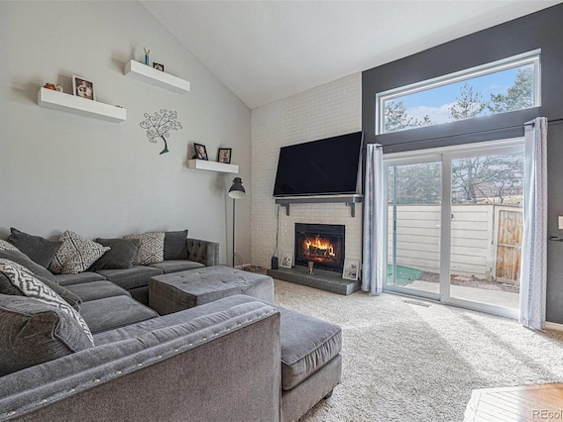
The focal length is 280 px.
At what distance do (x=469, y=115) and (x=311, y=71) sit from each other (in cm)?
229

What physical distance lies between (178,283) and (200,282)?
0.20 m

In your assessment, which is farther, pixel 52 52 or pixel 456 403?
pixel 52 52

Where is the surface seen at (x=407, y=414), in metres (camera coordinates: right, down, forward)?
(0.73, 1.19, 1.66)

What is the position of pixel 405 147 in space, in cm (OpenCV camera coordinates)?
(166, -85, 380)

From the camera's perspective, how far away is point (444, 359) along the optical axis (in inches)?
88.6

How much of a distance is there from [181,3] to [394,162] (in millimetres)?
3685

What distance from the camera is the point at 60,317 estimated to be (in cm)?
82

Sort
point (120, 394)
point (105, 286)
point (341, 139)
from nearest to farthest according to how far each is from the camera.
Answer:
1. point (120, 394)
2. point (105, 286)
3. point (341, 139)

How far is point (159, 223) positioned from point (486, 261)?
14.5ft

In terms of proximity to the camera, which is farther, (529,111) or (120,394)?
(529,111)

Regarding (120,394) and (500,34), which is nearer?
(120,394)

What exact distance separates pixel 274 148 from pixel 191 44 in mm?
2150

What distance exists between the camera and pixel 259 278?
9.43 ft

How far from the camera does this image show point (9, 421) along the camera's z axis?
0.57 meters

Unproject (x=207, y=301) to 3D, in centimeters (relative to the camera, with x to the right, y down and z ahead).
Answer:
(-63, 77, 239)

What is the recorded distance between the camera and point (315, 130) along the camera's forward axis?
15.5 feet

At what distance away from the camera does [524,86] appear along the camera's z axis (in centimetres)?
309

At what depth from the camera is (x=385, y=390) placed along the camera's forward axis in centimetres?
187

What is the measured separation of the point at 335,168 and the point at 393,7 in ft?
6.69

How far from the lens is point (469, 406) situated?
172 cm

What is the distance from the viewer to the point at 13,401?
24.1 inches

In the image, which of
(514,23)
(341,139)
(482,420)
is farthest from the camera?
(341,139)
